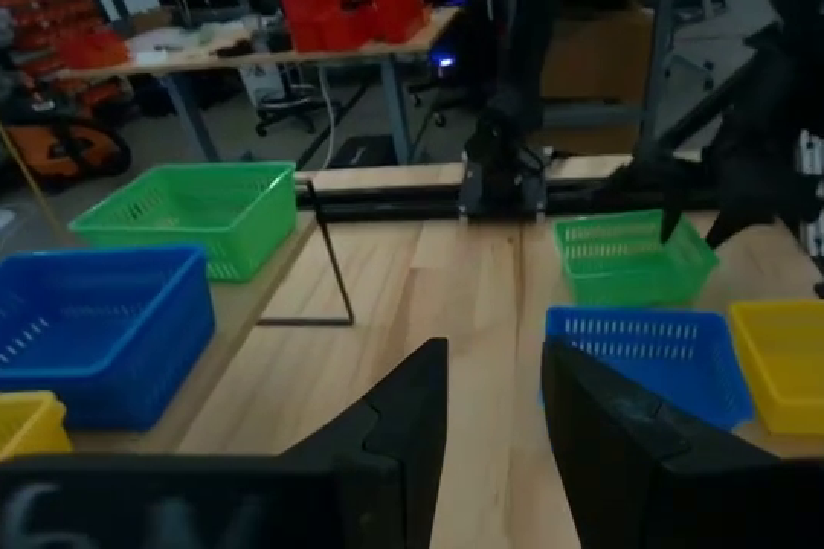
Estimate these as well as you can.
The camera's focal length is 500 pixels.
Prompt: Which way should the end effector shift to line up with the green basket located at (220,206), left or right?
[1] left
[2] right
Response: [1]

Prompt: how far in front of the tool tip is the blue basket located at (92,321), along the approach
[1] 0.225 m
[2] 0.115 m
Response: [1]

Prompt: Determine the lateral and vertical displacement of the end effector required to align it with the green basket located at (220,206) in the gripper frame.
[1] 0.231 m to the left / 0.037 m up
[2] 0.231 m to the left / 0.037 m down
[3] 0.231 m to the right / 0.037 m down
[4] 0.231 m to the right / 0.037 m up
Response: [2]

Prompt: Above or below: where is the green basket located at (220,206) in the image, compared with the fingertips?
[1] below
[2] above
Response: [2]

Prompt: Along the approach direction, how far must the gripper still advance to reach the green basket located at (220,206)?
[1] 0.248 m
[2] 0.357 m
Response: [2]

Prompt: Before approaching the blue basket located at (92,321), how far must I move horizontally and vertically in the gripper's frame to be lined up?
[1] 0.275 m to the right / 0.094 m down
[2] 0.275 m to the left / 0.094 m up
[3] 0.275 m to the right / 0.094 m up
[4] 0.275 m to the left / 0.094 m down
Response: [4]

